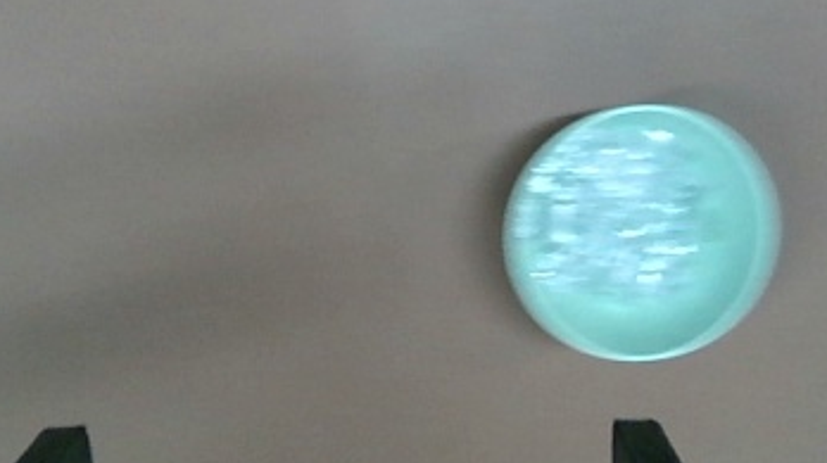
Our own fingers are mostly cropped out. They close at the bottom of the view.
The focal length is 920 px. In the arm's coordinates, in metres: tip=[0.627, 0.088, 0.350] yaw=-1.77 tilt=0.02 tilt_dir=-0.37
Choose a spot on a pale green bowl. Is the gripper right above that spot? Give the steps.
Pale green bowl: at (642, 212)
Going straight down, the gripper lands at: (386, 153)
Offset right in the picture ~ 0.138 m
Offset up in the picture ~ -0.032 m
Picture right, in the arm's axes = (cos(yaw), sin(yaw)) = (cos(-1.77), sin(-1.77)) = (-0.198, -0.980)
Picture up, in the arm's axes = (-sin(yaw), cos(yaw)) = (0.980, -0.198)
Move = offset right * picture right + offset up * picture up = 0.138 * (-0.198, -0.980) + (-0.032) * (0.980, -0.198) = (-0.059, -0.129) m
Goal = tip + move = (0.627, 0.088) + (-0.059, -0.129) = (0.568, -0.041) m
Length of the move = sqrt((-0.059)**2 + (-0.129)**2) = 0.142 m
Lined up (within 0.02 m)? 0.142 >= 0.02, so no
